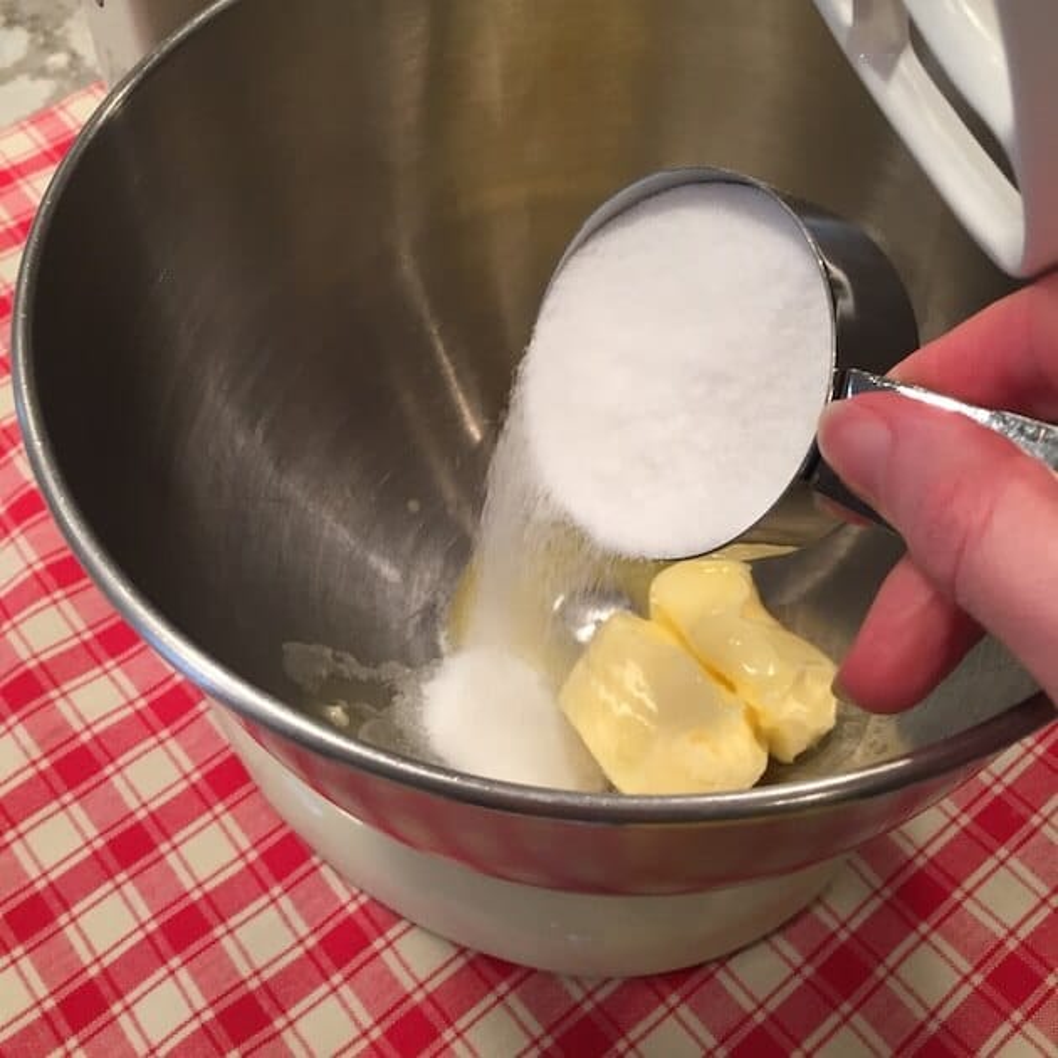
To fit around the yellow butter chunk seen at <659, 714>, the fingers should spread three centimetres.
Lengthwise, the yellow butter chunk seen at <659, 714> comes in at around five centimetres.
